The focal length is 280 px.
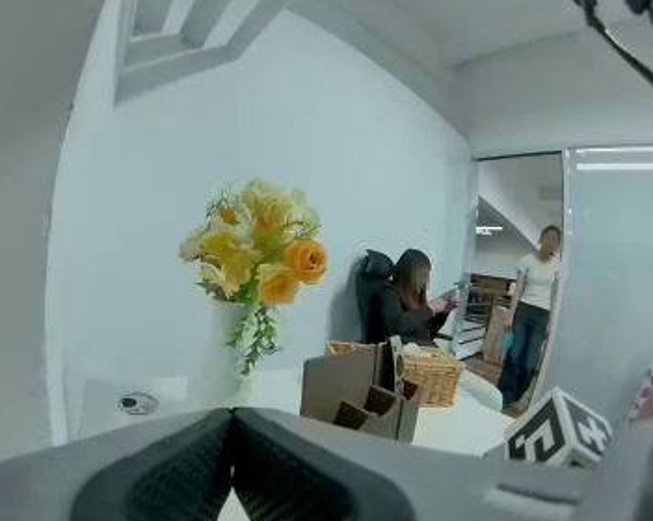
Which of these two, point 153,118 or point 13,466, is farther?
point 153,118

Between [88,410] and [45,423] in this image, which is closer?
[45,423]

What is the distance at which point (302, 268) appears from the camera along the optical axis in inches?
9.59

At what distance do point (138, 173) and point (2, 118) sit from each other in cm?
104.7

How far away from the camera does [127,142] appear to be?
0.899 m

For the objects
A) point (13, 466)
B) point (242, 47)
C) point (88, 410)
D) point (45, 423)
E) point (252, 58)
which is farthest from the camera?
point (252, 58)

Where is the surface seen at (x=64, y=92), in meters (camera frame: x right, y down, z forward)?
(-0.161, -0.119, 0.117)

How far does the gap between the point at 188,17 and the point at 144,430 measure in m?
1.436

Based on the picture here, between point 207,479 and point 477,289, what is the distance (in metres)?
4.766

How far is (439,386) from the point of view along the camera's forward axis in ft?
1.992

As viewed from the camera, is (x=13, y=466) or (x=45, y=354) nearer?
(x=13, y=466)

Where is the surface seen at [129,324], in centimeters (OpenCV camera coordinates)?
(-79.0, 26.7, 93.7)

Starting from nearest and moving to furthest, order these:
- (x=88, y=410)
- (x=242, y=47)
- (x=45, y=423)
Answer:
(x=45, y=423) < (x=88, y=410) < (x=242, y=47)

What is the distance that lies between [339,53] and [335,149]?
0.707 m

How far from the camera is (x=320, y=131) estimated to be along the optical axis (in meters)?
1.599

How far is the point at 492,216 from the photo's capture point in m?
3.524

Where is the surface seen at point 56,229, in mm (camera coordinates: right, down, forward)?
(-178, -24, 133)

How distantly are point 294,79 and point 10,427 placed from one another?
1783 mm

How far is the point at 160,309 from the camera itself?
1.033 metres

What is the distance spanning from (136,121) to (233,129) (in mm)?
452

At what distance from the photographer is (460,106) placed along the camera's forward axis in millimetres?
2976

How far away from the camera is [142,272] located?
0.973 metres

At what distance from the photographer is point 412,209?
2.279 metres
